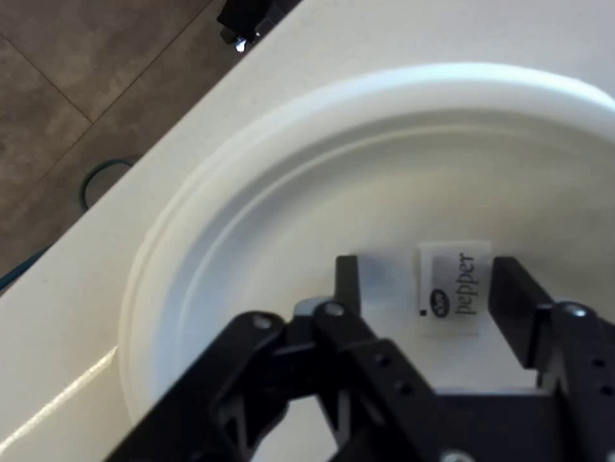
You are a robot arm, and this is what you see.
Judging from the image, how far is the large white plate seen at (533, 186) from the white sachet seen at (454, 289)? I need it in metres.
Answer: 0.045 m
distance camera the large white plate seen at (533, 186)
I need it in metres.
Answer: 0.153 m
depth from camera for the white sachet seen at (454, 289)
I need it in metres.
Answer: 0.170 m
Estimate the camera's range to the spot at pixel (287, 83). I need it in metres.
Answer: 0.150 m
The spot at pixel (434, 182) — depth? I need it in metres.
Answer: 0.158 m
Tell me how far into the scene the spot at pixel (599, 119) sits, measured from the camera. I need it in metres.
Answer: 0.136 m
